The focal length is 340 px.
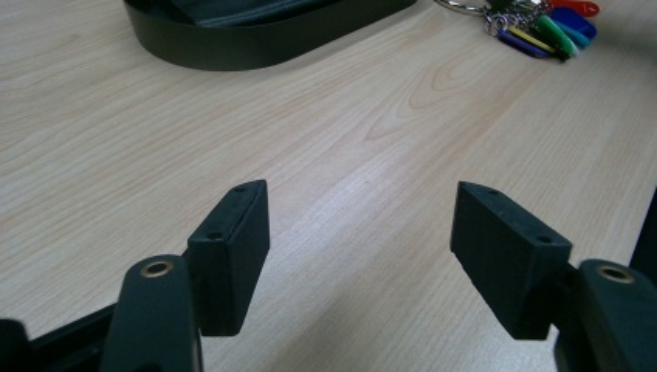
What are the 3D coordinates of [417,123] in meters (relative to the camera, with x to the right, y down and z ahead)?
(0.056, -0.040, 0.214)

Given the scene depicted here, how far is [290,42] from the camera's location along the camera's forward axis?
0.238 meters

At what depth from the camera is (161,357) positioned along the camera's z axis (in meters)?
0.047

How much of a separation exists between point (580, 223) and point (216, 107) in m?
0.214

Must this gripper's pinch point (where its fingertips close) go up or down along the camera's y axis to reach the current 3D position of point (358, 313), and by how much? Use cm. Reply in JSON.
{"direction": "down", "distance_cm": 4.4}

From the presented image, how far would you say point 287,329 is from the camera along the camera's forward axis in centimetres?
12.9

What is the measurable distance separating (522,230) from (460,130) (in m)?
0.153

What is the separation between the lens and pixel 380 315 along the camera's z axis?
13.5 centimetres

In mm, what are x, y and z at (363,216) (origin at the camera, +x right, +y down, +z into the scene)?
(17, 15, 165)

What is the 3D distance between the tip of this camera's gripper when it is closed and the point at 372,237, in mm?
49

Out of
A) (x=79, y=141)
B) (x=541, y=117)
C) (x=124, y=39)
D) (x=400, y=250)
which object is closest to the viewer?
(x=400, y=250)

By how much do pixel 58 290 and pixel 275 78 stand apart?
0.169 metres

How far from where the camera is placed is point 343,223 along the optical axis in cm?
16.2

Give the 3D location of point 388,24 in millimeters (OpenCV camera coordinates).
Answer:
(53, -145, 299)

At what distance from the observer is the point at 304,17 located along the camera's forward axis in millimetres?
233

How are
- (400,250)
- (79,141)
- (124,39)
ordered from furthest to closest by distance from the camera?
(124,39) > (79,141) > (400,250)

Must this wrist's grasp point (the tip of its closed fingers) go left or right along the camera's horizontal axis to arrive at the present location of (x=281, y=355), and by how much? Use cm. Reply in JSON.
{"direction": "left", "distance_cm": 2.7}

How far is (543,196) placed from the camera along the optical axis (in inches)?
7.19

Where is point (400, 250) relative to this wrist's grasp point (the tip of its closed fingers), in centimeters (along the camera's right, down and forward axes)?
(2.3, 2.2, 4.1)

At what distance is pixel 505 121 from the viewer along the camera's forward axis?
0.222 meters

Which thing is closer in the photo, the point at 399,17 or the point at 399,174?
the point at 399,174

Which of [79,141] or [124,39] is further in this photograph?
[124,39]

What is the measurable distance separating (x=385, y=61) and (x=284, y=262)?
182 mm

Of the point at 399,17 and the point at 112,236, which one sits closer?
the point at 112,236

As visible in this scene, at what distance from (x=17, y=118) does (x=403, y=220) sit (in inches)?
8.67

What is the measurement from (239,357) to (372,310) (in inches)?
2.12

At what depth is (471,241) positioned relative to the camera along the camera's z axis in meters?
0.090
